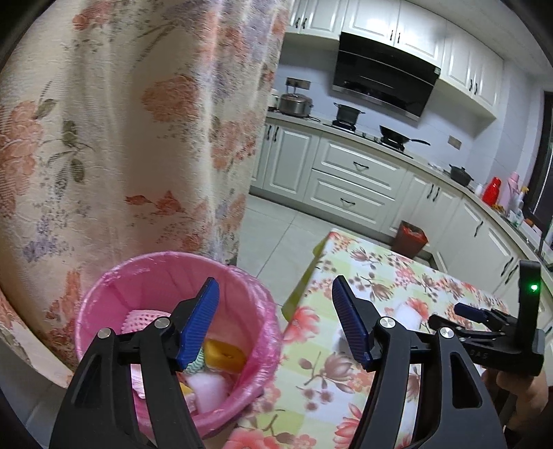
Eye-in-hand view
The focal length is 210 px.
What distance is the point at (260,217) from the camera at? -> 1.714 meters.
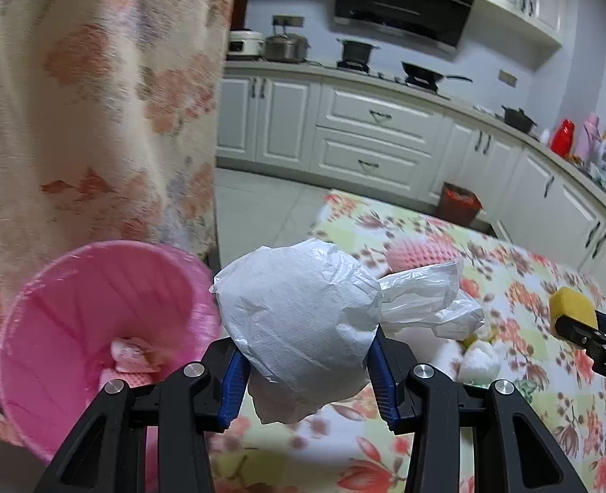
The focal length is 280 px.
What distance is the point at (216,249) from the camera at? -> 0.762 meters.
